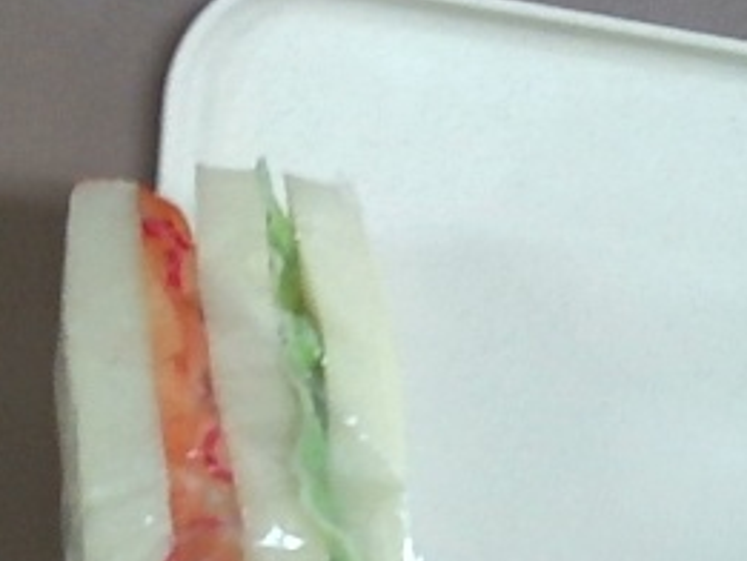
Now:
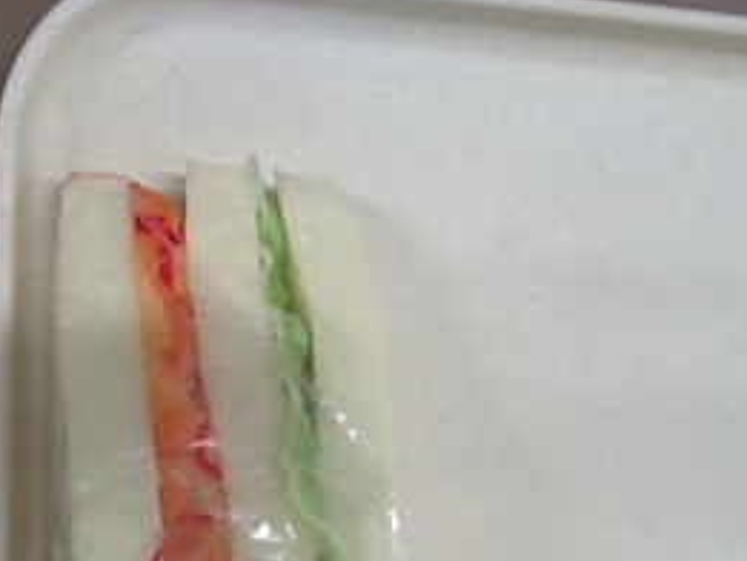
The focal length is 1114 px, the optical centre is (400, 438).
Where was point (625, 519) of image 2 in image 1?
[589, 392]
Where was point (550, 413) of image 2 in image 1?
[543, 313]
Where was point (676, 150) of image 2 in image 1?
[648, 126]
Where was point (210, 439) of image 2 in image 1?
moved
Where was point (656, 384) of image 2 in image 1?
[619, 296]
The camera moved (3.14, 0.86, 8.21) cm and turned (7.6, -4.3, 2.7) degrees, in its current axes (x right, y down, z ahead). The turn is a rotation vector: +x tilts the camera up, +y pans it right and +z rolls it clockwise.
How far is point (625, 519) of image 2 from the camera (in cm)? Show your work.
In image 1: (589, 392)
Lens distortion: small
With the camera's turn undone = (589, 392) rotated by (-7.6, 4.3, -2.7) degrees = (678, 529)
Disparity in x = 678 - 625 = 53 px
Pixels from centre = 678 - 400 = 278 px
Depth = (focal length * move right - pixels from centre * move ahead) / disparity = (1114 * 3.14 - 278 * 8.21) / 53 = (3497.96 - 2282.38) / 53 = 1215.58 / 53 = 22.9 cm
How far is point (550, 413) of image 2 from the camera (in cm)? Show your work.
In image 1: (543, 313)
Lens distortion: small
With the camera's turn undone = (543, 313) rotated by (-7.6, 4.3, -2.7) degrees = (625, 452)
Disparity in x = 625 - 550 = 75 px
Pixels from centre = 625 - 400 = 225 px
Depth = (focal length * move right - pixels from centre * move ahead) / disparity = (1114 * 3.14 - 225 * 8.21) / 75 = (3497.96 - 1847.25) / 75 = 1650.71 / 75 = 22.0 cm
